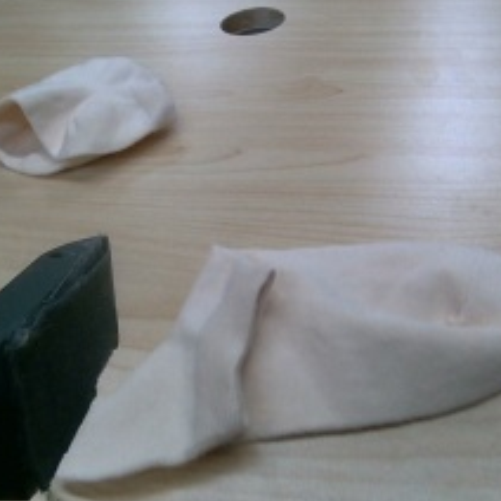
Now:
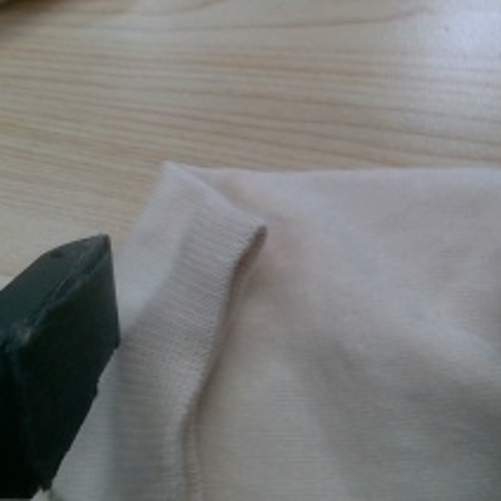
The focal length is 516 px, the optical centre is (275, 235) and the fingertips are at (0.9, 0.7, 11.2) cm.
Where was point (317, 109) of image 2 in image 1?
[302, 215]
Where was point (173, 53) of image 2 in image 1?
[209, 186]
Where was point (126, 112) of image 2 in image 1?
[182, 221]
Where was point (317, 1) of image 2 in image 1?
[298, 152]
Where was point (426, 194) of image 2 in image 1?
[368, 257]
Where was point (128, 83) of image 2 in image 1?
[181, 205]
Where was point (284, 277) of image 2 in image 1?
[285, 303]
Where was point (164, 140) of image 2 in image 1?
[207, 237]
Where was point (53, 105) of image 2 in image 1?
[134, 219]
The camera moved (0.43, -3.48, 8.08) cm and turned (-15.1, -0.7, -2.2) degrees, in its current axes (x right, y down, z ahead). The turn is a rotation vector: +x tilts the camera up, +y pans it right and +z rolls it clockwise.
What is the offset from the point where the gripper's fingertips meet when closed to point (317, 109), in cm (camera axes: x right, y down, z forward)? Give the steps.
In image 1: (302, 215)
Lens distortion: small
With the camera's turn undone = (302, 215) rotated by (15.1, 0.7, 2.2) degrees = (313, 75)
Shift in y = 75 − 109 = -34 px
Pixels from centre = 75 − 235 = -160 px
Depth = (focal length × move down − pixels from centre × move ahead) / shift = (516 × (-3.48) − (-160) × 8.08) / (-34) = (-1795.68 − (-1292.8)) / (-34) = -502.88 / (-34) = 14.8 cm
Right of the camera = (x − centre x) × depth / focal length = (317 − 275) × 14.8 / 516 = 1.2 cm
Down from the camera = (y − centre y) × depth / focal length = (109 − 235) × 14.8 / 516 = -3.6 cm
From the fingertips = (right, down, depth) − fingertips = (1.2, -3.6, 14.8) − (0.9, 0.7, 11.2) = (0.3, -4.3, 3.6) cm
If I closed now, would that point be between the fingertips? no
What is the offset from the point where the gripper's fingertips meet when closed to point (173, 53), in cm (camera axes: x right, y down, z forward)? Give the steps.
In image 1: (209, 186)
Lens distortion: small
With the camera's turn undone = (209, 186) rotated by (15.1, 0.7, 2.2) degrees = (216, 39)
Shift in x = 216 − 173 = 43 px
Pixels from centre = 216 − 275 = -59 px
Depth = (focal length × move right − pixels from centre × move ahead) / shift = (516 × 0.43 − (-59) × 8.08) / 43 = (221.88 − (-476.72)) / 43 = 698.6 / 43 = 16.2 cm
Right of the camera = (x − centre x) × depth / focal length = (173 − 275) × 16.2 / 516 = -3.2 cm
Down from the camera = (y − centre y) × depth / focal length = (53 − 235) × 16.2 / 516 = -5.7 cm
From the fingertips = (right, down, depth) − fingertips = (-3.2, -5.7, 16.2) − (0.9, 0.7, 11.2) = (-4.1, -6.4, 5.0) cm
If I closed now, would that point be between the fingertips? no
